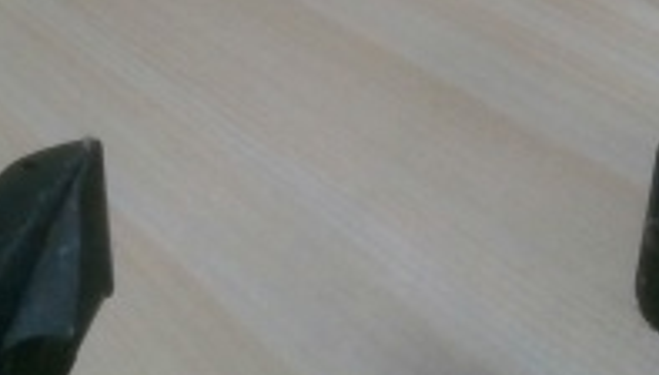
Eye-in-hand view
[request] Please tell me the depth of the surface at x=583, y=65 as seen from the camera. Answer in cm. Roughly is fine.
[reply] 19 centimeters.
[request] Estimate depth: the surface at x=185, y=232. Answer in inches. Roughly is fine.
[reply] 7 inches.
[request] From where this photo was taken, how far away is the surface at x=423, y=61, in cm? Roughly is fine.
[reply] 20 centimeters.
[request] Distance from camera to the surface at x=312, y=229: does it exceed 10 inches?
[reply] No.
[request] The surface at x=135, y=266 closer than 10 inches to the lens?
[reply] Yes.
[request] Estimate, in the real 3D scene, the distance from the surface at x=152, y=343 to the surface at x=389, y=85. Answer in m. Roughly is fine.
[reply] 0.09 meters.
